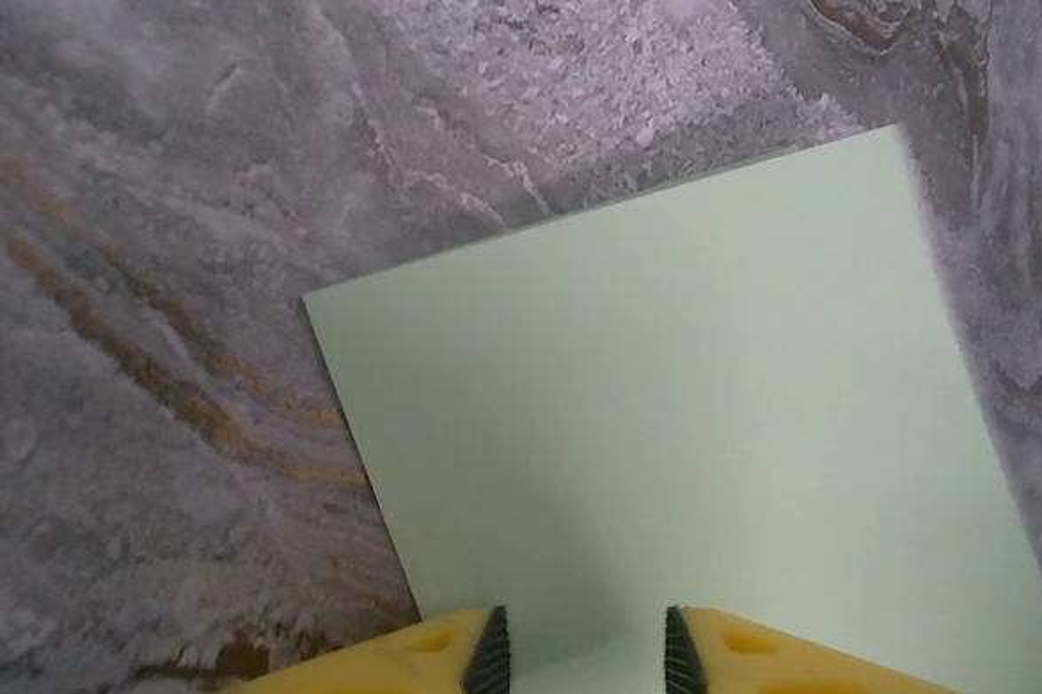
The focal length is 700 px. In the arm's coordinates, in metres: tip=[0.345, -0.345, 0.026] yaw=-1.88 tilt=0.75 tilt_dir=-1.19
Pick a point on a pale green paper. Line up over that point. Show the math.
Pale green paper: at (687, 393)
Spot straight below the gripper: (550, 627)
Offset right in the image ≈ 0.025 m
Offset up in the image ≈ 0.034 m
Image right, in the arm's axes = (cos(yaw), sin(yaw)) = (cos(-1.88), sin(-1.88)) = (-0.304, -0.953)
Image up, in the arm's axes = (-sin(yaw), cos(yaw)) = (0.953, -0.304)
Move = offset right · image right + offset up · image up = 0.025 · (-0.304, -0.953) + 0.034 · (0.953, -0.304) = (0.025, -0.034) m
New position = tip + move = (0.345, -0.345) + (0.025, -0.034) = (0.370, -0.379) m
Length of the move = √(0.025² + (-0.034)²) = 0.042 m
Lined up before the move (within 0.02 m)? 0.042 ≥ 0.02, so no
